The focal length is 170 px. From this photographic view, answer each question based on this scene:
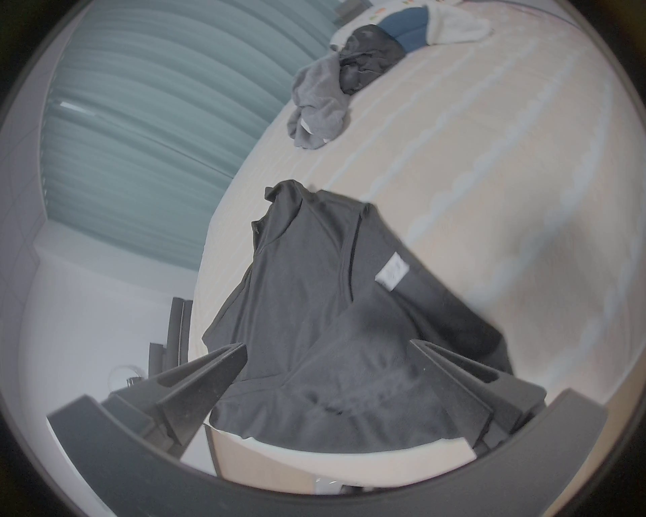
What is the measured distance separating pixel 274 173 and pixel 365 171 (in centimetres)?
33.2

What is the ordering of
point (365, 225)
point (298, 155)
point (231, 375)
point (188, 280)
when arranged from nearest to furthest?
point (231, 375) < point (365, 225) < point (298, 155) < point (188, 280)

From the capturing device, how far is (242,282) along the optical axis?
1.193ft

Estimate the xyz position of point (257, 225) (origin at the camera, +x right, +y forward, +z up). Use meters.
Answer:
(-0.142, 0.362, 0.072)

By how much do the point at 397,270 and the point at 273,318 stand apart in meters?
0.19

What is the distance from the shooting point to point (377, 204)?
0.18 meters

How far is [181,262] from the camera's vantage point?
6.914 ft

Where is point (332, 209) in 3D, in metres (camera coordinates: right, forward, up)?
(0.012, 0.217, 0.063)

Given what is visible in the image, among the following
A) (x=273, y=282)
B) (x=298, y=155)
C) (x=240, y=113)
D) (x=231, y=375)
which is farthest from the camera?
(x=240, y=113)

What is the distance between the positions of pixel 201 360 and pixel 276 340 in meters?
0.18

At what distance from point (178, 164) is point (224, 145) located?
478mm

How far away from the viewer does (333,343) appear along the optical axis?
0.17m

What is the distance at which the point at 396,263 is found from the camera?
0.15 metres

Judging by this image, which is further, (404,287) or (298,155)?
(298,155)

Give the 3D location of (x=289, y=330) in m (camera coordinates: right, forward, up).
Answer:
(-0.044, 0.217, -0.093)

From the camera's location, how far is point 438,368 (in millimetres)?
59

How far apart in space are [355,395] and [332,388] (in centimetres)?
2.7

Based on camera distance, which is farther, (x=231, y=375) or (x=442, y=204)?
(x=442, y=204)

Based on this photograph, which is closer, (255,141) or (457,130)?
(457,130)

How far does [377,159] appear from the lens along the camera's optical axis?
19.7 centimetres

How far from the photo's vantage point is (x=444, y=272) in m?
0.12

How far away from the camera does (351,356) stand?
0.15 m

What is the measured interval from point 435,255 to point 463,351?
74 millimetres
